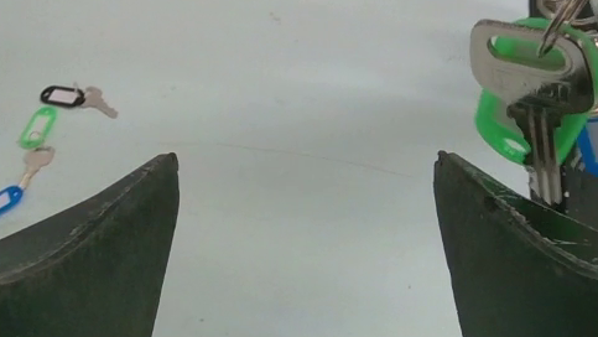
Suppose the photo fades out column by column, beginning on the right. Is the small bare key @ (x=40, y=156) gone before the middle of the picture?
(A) no
(B) yes
A
Do you disagree or agree: the gripper isn't to the left of the small bare key @ (x=40, y=156) in the wrist camera image.
(A) agree
(B) disagree
A
